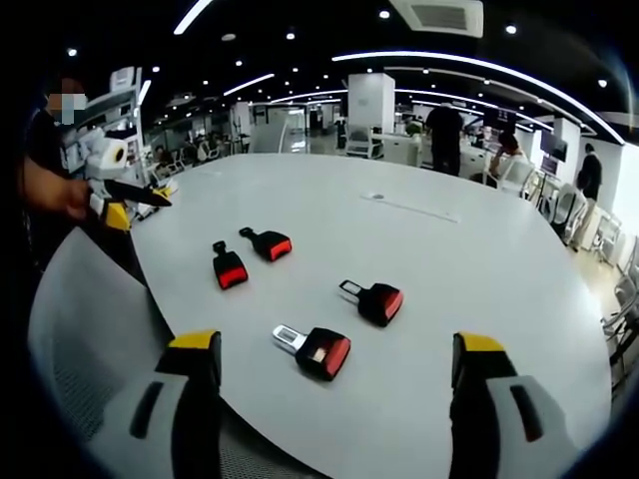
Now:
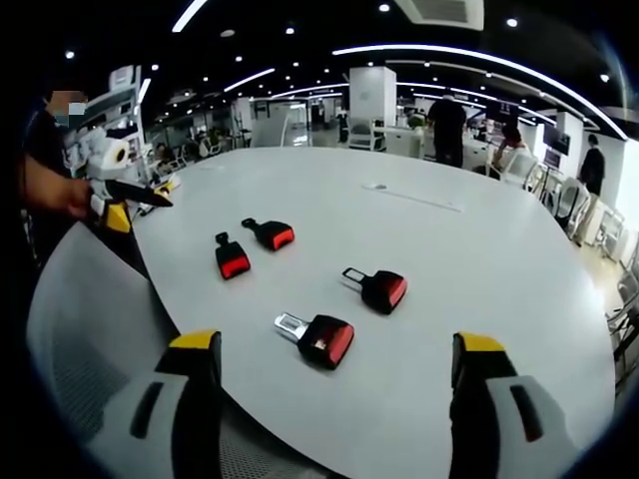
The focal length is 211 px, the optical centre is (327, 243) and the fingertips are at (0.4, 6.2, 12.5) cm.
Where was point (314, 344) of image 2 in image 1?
[311, 357]
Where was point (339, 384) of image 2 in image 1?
[336, 395]
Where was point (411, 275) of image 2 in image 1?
[407, 287]
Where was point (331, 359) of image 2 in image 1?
[328, 371]
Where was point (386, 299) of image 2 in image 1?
[383, 312]
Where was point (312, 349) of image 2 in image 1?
[309, 361]
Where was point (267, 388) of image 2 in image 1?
[265, 398]
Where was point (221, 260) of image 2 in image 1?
[218, 270]
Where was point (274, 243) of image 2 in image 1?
[271, 254]
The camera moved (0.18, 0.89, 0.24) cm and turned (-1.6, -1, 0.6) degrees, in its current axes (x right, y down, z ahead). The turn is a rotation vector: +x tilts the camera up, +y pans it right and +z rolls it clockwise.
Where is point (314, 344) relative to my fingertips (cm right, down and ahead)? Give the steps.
Same point in image 1: (311, 357)
Lens distortion: too large to triangulate
Depth ≈ 19.0 cm
Right of the camera ≈ -1.3 cm
Down from the camera ≈ 10.0 cm
Offset = (right, down, depth) - fingertips = (-1.3, 10.0, 19.0) - (0.4, 6.2, 12.5) = (-1.7, 3.8, 6.5) cm
Between the fingers? no
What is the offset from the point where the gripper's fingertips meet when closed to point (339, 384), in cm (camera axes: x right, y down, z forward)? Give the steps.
Same point in image 1: (336, 395)
Lens distortion: too large to triangulate
Depth ≈ 17.6 cm
Right of the camera ≈ 1.2 cm
Down from the camera ≈ 14.1 cm
Offset = (right, down, depth) - fingertips = (1.2, 14.1, 17.6) - (0.4, 6.2, 12.5) = (0.8, 7.9, 5.1) cm
Between the fingers? no
